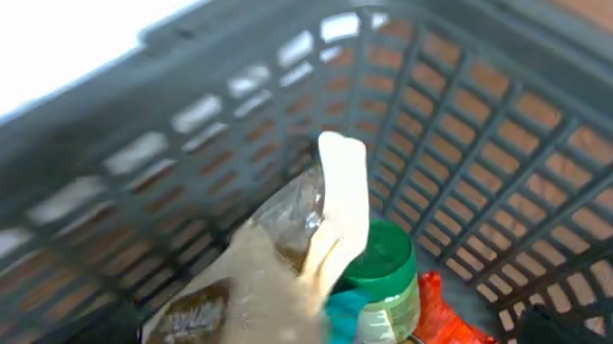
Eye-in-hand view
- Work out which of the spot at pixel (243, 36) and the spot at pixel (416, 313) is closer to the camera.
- Closer: the spot at pixel (243, 36)
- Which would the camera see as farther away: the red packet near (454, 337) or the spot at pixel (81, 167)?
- I think the red packet near (454, 337).
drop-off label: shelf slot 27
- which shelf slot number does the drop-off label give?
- the label says shelf slot 27.
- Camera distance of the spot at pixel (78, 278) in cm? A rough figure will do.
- I'd say 21 cm.
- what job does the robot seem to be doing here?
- it looks like it's putting packaged items into a container or taking them out.
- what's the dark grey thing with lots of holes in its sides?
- a plastic basket
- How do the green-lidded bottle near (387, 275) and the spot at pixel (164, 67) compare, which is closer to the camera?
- It looks like the spot at pixel (164, 67) is nearer.
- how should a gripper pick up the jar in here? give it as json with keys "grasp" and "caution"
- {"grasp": "close around the sides of the jar just below the lid, then lift straight up", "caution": "move the packaging leaning on it out of the way first and don't twist the lid"}
